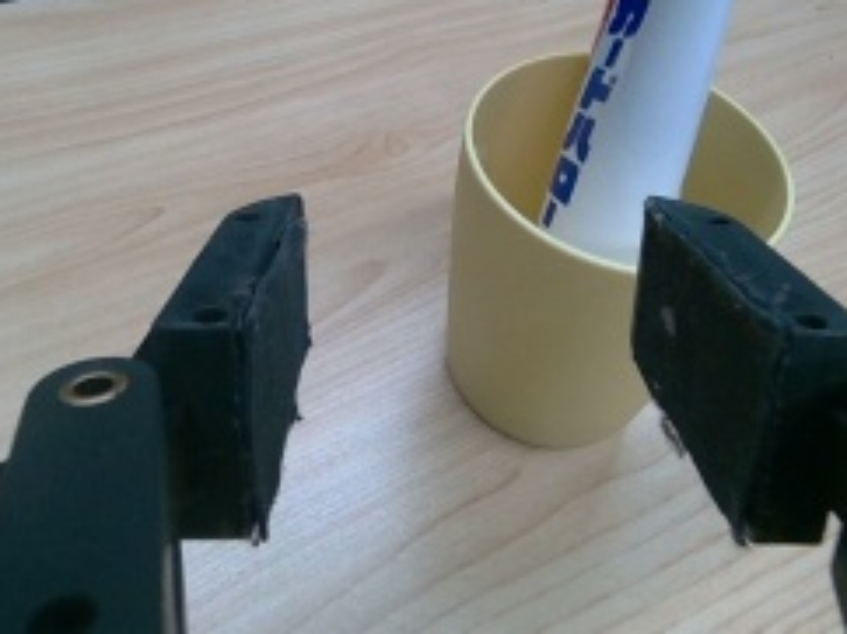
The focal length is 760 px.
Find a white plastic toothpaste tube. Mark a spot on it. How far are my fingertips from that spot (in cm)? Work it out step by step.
Where the fingertips would meet: at (464, 264), depth: about 11.4 cm
White plastic toothpaste tube: at (652, 61), depth: about 18.7 cm
Forward = object depth - fingertip depth = 18.7 - 11.4 = 7.3 cm
Right of the fingertips: about 5.3 cm
Down from the fingertips: about -4.5 cm
Total distance = sqrt(forward^2 + right^2 + down^2) = sqrt(7.3^2 + 5.3^2 + (-4.5)^2) = 10.1 cm
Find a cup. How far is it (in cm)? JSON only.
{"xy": [540, 362], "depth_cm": 20.9}
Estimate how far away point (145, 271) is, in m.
0.282
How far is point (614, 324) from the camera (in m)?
0.184
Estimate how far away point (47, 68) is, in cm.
35.7
